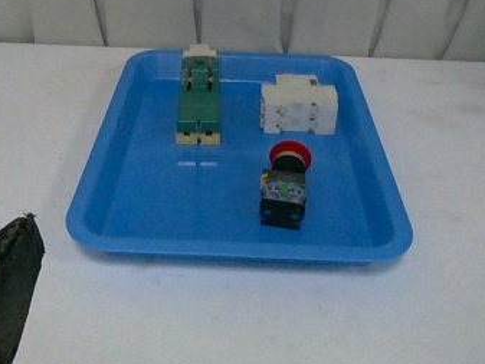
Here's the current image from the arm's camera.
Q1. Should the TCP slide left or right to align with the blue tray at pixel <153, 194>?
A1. left

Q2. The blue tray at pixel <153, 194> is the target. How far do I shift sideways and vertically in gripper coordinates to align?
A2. left: 60 mm; down: 253 mm

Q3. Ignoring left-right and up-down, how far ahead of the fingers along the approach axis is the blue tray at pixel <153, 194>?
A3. about 318 mm

